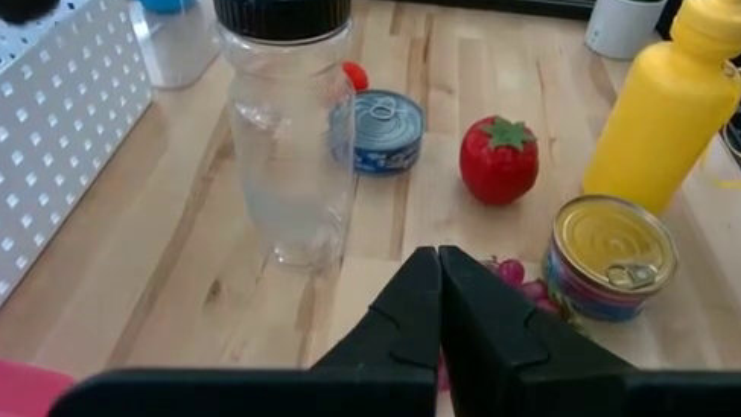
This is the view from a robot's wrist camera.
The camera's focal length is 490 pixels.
If this picture were projected onto a screen, which side would the small tuna can at (610, 257) be on for the audience in front: left or right?
[1] left
[2] right
[2] right
Scanning the image from left to right, would you reach the small tuna can at (610, 257) before or after the gripper?
[1] after
[2] before
[1] after
